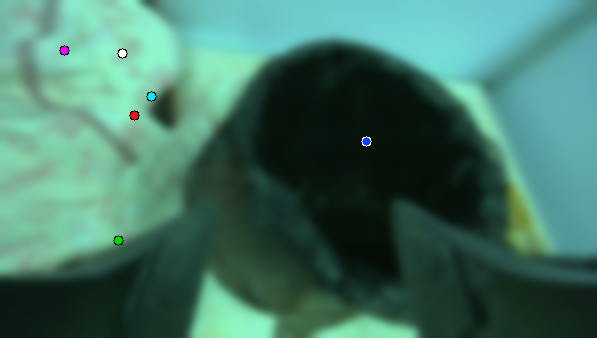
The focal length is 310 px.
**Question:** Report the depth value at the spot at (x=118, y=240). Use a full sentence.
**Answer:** The spot at (x=118, y=240) has a depth from the camera of 35.9 centimetres.

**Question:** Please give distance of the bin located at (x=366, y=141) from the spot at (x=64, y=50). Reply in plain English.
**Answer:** Straight-line distance, the bin located at (x=366, y=141) to the spot at (x=64, y=50): 37.9 centimetres.

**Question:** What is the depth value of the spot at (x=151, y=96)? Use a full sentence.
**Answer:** The spot at (x=151, y=96) has a depth from the camera of 41.8 centimetres.

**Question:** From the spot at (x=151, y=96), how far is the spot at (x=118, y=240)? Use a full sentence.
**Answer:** From the spot at (x=151, y=96) to the spot at (x=118, y=240) it is 19.5 centimetres.

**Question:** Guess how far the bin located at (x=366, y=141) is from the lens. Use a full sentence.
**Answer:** The bin located at (x=366, y=141) has a depth from the camera of 39.4 centimetres.

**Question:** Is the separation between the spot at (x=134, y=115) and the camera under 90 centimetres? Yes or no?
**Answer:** yes

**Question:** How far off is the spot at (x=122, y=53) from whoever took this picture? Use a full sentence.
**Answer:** The range from the camera to the spot at (x=122, y=53) is 40.7 centimetres.

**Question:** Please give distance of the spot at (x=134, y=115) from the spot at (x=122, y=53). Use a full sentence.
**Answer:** The distance separating the spot at (x=134, y=115) and the spot at (x=122, y=53) is roughly 8.9 centimetres.

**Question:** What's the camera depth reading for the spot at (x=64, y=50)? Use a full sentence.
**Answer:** The estimated depth of the spot at (x=64, y=50) from the camera is 35.3 centimetres.

